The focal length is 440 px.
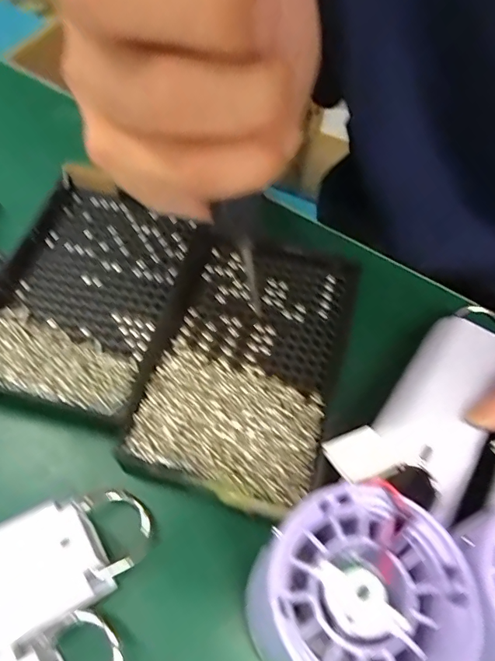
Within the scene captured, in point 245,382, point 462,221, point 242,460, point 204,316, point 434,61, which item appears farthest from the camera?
point 462,221

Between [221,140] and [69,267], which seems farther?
[69,267]

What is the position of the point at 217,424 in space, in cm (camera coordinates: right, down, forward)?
(-1.4, 4.3, 19.2)

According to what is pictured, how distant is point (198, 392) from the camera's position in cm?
20.1

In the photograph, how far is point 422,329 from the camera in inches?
9.53

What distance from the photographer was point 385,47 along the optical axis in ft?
0.866

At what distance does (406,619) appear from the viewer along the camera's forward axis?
125 millimetres

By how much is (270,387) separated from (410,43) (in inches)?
8.08

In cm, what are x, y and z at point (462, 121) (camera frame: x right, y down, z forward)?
(12.8, -12.2, 28.1)

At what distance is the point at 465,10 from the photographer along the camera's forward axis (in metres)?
0.251

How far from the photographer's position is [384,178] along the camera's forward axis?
309 mm

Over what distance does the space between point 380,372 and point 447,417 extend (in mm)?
51

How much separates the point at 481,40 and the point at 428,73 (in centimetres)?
2.7

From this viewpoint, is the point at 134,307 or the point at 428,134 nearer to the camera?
the point at 134,307

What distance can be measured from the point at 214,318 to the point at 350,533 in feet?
0.419

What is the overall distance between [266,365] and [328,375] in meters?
0.031

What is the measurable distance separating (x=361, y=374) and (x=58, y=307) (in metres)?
0.164

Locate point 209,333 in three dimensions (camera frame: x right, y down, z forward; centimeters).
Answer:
(-2.0, 0.3, 22.6)

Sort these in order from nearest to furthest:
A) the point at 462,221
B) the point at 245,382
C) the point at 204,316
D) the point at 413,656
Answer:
the point at 413,656 → the point at 245,382 → the point at 204,316 → the point at 462,221

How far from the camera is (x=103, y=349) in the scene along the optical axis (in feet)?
0.712

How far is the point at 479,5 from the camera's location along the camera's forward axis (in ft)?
0.817

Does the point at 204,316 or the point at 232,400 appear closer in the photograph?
the point at 232,400

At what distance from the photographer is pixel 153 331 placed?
0.225 metres
